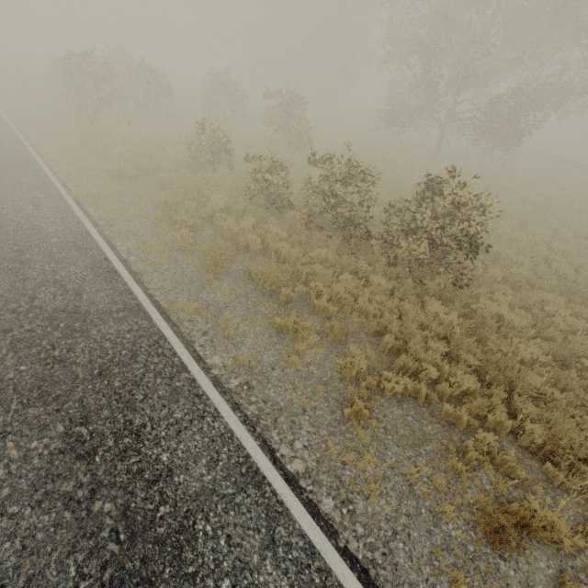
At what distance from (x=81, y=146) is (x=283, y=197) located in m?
11.1

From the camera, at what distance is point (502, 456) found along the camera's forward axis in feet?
15.8

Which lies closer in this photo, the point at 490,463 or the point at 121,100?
the point at 490,463

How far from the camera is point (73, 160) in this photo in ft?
41.1

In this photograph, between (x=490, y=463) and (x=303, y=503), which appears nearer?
(x=303, y=503)

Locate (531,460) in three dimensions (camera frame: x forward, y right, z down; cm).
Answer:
(501, 405, 284)

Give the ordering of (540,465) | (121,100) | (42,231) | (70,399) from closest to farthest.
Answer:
1. (70,399)
2. (540,465)
3. (42,231)
4. (121,100)

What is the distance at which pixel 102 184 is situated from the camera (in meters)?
10.9

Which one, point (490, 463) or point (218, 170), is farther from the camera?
point (218, 170)

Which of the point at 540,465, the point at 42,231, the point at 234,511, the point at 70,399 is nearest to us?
the point at 234,511

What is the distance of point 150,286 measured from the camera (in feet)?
22.7

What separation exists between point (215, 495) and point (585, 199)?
27.9 m

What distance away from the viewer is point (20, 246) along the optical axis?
23.1 feet

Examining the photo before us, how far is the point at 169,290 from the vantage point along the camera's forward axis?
694 centimetres

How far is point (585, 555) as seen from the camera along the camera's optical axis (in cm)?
398

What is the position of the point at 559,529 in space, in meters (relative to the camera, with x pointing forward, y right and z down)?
(4.00, 3.62, 3.20)

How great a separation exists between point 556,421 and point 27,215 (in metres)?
13.5

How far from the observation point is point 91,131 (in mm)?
14156

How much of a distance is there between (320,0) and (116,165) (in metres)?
33.9

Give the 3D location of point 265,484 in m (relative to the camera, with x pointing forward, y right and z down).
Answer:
(3.94, -0.38, 2.55)

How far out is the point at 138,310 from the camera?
6062mm
